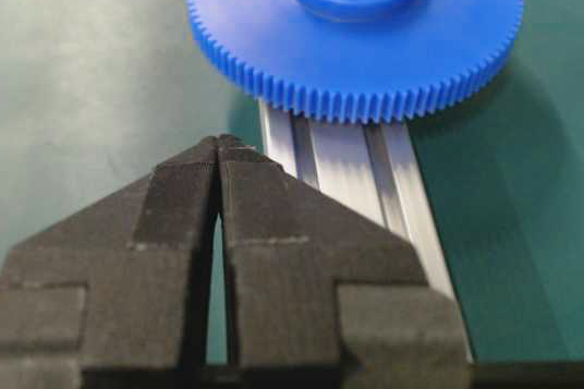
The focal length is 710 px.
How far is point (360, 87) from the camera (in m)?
0.281
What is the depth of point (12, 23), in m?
0.401
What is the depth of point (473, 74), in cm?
28.6
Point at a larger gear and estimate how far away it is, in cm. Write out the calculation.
Position in the image: (401, 64)
Opposite edges: (190, 17), (522, 1)
Span in pixels = sqrt((522 - 190)**2 + (17 - 1)**2) = 332 px
Real span ~ 14.7 cm
Distance from the camera = focal length * real span / span in pixels = 710 * 14.7 / 332 = 31.4 cm
